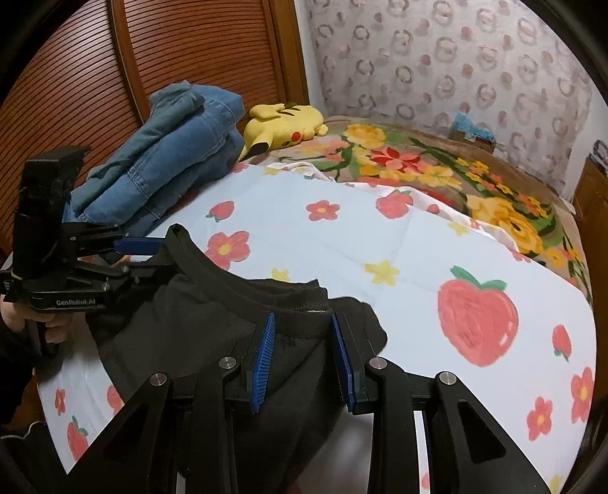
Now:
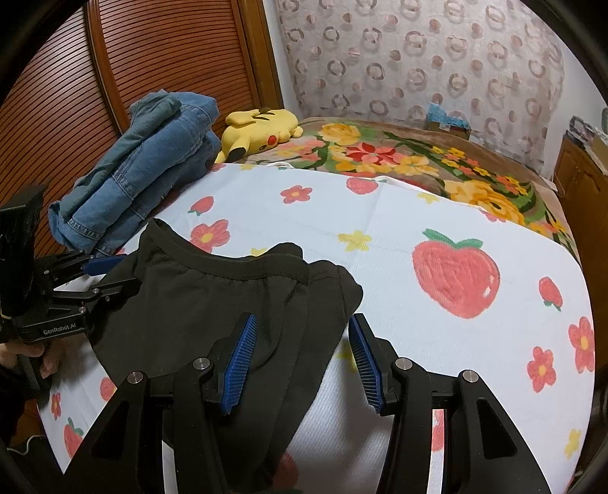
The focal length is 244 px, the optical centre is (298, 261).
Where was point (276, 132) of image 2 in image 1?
[300, 129]
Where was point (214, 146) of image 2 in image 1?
[238, 145]
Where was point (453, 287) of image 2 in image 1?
[473, 332]
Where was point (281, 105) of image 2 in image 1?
[307, 100]
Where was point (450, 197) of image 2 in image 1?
[472, 214]
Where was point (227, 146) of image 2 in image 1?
[250, 140]
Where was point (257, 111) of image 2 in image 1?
[282, 106]
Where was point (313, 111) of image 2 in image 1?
[338, 109]
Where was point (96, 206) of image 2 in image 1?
[109, 203]
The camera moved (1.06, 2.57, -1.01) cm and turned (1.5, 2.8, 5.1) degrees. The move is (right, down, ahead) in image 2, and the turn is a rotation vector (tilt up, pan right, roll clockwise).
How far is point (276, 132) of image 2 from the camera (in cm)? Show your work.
In image 1: (300, 129)
Lens distortion: too large to triangulate
Estimated depth ~ 92.4 cm
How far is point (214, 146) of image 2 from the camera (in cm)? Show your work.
In image 1: (238, 145)
Lens distortion: too large to triangulate
Estimated depth ~ 32.3 cm
